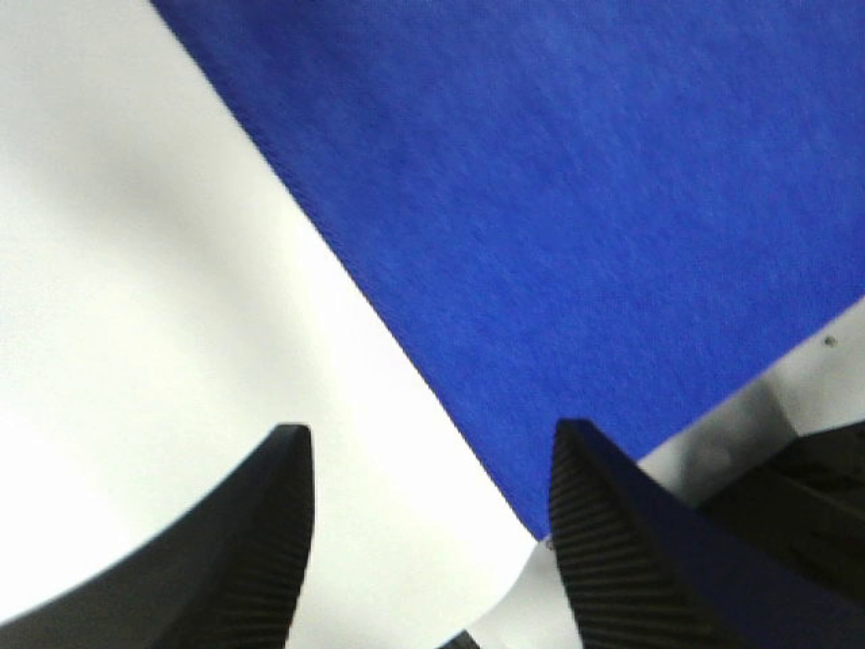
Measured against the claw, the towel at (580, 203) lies right.
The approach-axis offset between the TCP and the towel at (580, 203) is 6 in.
